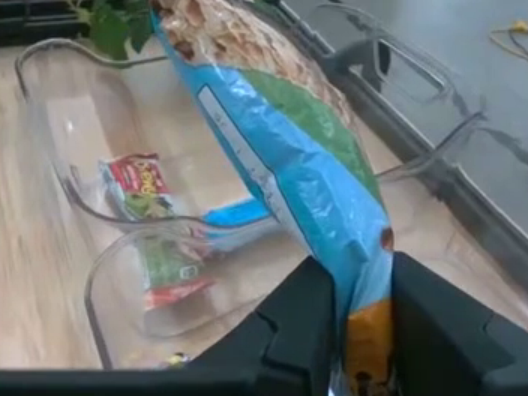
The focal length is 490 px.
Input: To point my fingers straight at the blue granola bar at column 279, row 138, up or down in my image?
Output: up
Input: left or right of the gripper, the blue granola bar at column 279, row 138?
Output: left
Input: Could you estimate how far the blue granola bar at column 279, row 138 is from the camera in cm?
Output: approx. 9.7cm
